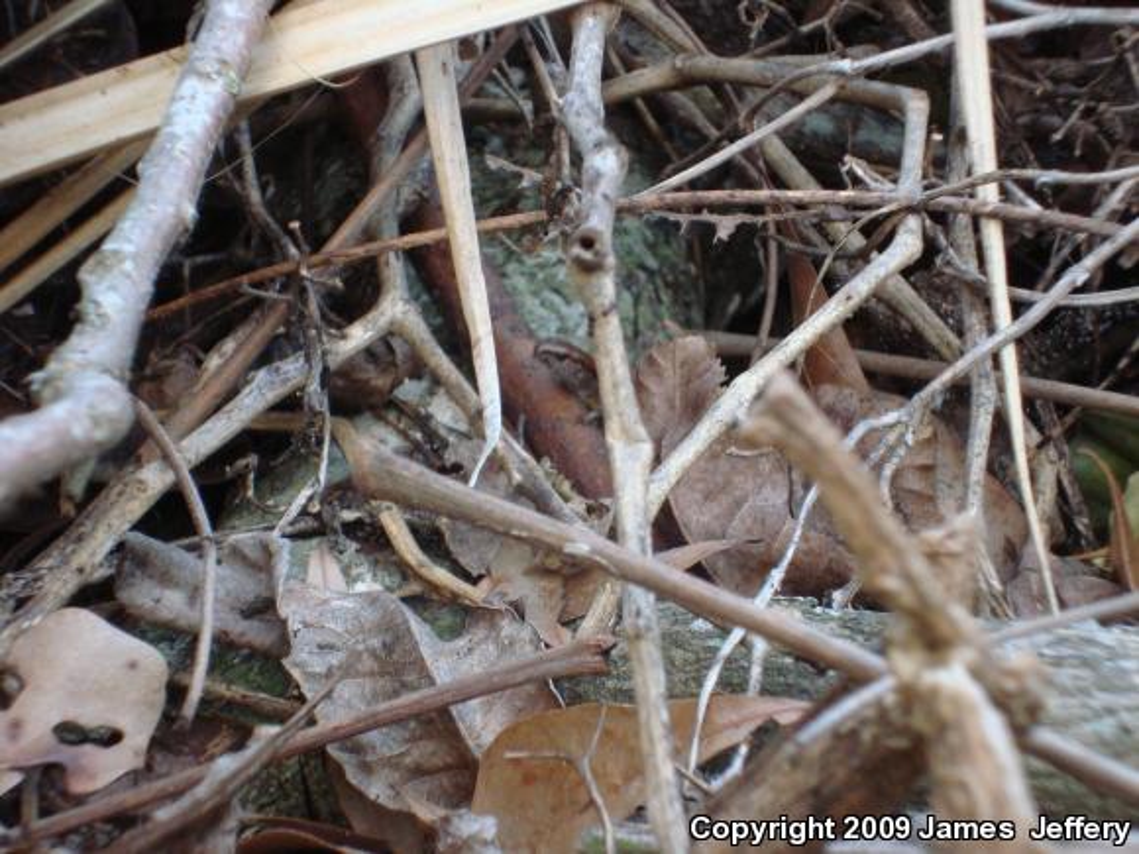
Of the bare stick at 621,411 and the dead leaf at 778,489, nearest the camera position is the bare stick.
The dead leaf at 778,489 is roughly six centimetres across.
